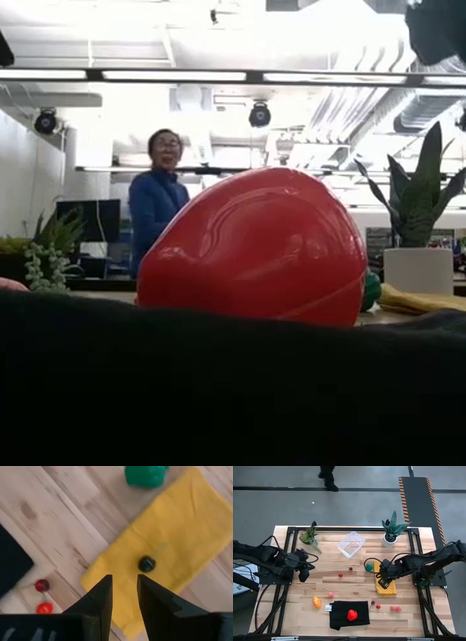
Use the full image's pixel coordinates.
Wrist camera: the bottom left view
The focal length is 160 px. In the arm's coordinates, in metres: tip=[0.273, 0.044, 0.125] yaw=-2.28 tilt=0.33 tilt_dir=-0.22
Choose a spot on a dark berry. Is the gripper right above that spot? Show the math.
Dark berry: pixel (146, 564)
Spot straight below the gripper: (132, 560)
Offset right in the picture ≈ 0.019 m
Offset up in the picture ≈ -0.004 m
Picture right, in the arm's axes = (cos(yaw), sin(yaw)) = (cos(-2.28), sin(-2.28)) = (-0.651, -0.759)
Picture up, in the arm's axes = (-sin(yaw), cos(yaw)) = (0.759, -0.651)
Move = offset right * picture right + offset up * picture up = 0.019 * (-0.651, -0.759) + (-0.004) * (0.759, -0.651) = (-0.015, -0.012) m
Goal = tip + move = (0.273, 0.044) + (-0.015, -0.012) = (0.258, 0.032) m
Distance to move = sqrt((-0.015)^2 + (-0.012)^2) = 0.019 m
Lined up (within 0.02 m)? 0.019 < 0.02, so yes
